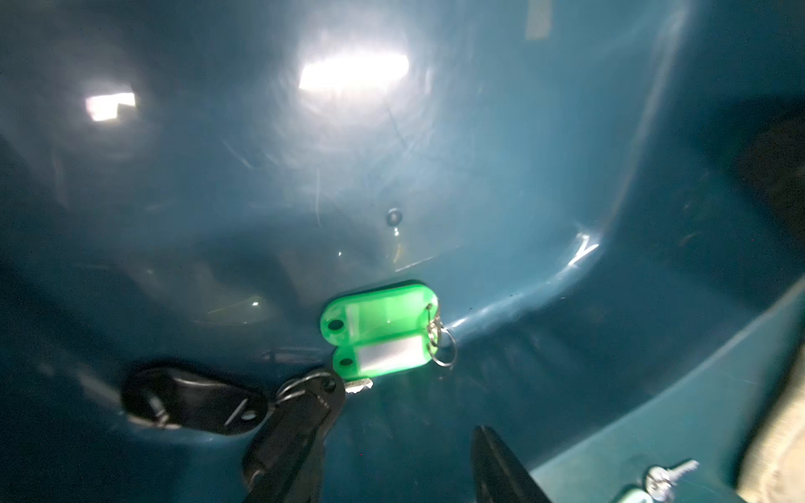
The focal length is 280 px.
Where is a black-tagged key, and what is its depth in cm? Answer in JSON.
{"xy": [192, 402], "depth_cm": 11.0}
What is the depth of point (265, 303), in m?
0.11
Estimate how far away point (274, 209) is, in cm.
9.8
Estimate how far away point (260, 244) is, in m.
0.11
